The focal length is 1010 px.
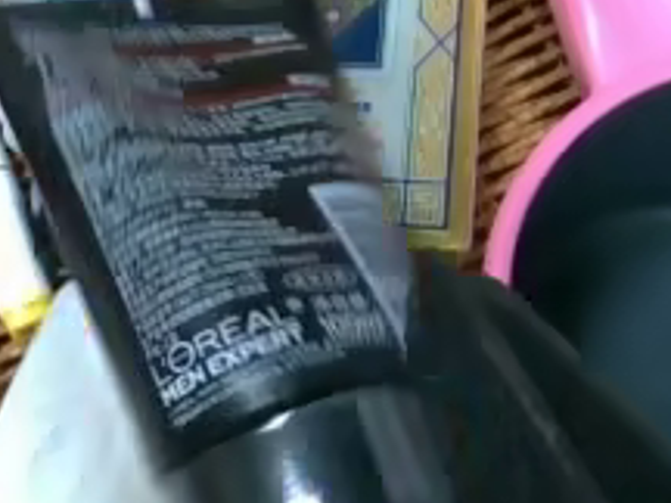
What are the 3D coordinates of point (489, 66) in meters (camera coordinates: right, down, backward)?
(0.032, -0.041, -0.244)

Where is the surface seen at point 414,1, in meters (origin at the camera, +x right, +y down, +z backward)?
(0.015, -0.053, -0.230)

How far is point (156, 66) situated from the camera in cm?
18.1

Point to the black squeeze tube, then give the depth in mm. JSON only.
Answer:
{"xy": [222, 215], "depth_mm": 167}

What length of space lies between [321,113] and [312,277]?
0.036m

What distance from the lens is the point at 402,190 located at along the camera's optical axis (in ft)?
0.711

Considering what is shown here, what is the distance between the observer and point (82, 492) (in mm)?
184

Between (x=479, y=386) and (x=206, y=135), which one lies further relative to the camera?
(x=206, y=135)

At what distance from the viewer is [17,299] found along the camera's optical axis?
208mm

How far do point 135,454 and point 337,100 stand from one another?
2.98 inches

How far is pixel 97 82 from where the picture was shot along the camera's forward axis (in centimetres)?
17.9

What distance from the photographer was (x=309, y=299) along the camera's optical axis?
161 millimetres

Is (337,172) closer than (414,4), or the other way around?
(337,172)

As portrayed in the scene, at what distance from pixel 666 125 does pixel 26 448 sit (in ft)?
0.421

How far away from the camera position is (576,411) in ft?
0.341

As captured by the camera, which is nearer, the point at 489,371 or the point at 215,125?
the point at 489,371

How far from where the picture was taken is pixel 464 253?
0.709ft

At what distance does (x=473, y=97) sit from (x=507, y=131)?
1.9 cm
